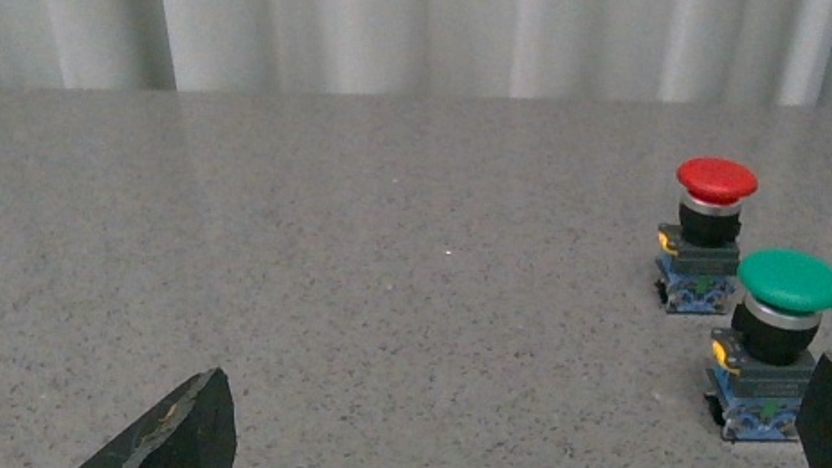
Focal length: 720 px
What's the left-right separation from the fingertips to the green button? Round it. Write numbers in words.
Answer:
right: twelve centimetres
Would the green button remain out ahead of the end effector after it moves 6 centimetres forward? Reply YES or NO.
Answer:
YES
